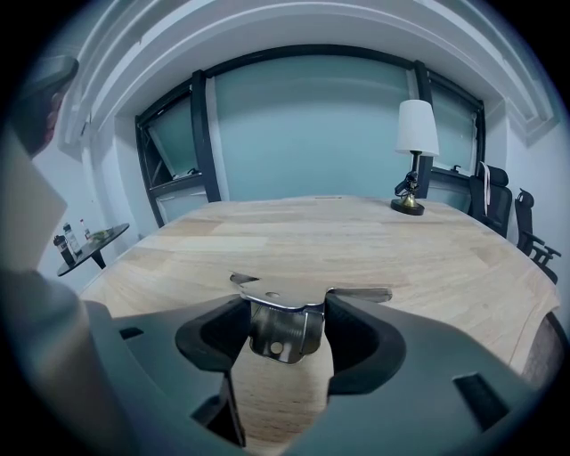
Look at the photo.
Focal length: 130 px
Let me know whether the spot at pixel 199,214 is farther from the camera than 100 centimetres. nope
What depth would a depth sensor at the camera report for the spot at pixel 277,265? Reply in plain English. 21.5 centimetres, roughly.
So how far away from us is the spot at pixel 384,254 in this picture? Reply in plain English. Approximately 21.1 centimetres.
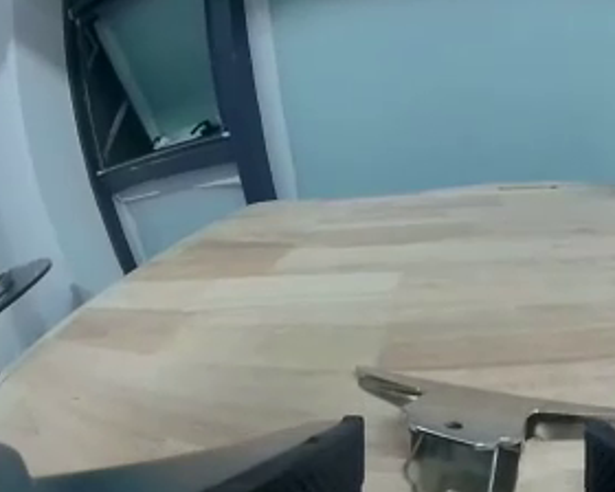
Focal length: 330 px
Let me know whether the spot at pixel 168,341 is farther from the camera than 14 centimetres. yep
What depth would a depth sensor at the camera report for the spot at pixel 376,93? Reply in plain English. 99.3 centimetres, roughly.
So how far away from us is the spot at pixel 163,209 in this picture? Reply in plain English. Approximately 158.7 centimetres.
